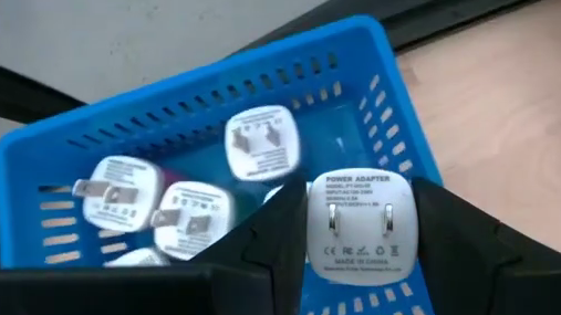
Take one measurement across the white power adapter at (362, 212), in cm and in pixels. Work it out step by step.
Actual size ≈ 2.9 cm
Edges: (362, 168), (362, 285)
Apparent size = 285 - 168 = 117 px
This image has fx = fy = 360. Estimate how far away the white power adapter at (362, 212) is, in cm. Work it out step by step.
Distance from the camera = focal length * actual size / apparent size = 360 * 2.9 / 117 = 8.9 cm
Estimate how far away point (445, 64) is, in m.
0.183
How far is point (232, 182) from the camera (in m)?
0.174
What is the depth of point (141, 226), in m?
0.140
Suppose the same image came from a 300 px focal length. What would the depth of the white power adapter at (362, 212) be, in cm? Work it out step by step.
Distance from the camera = focal length * actual size / apparent size = 300 * 2.9 / 117 = 7.4 cm
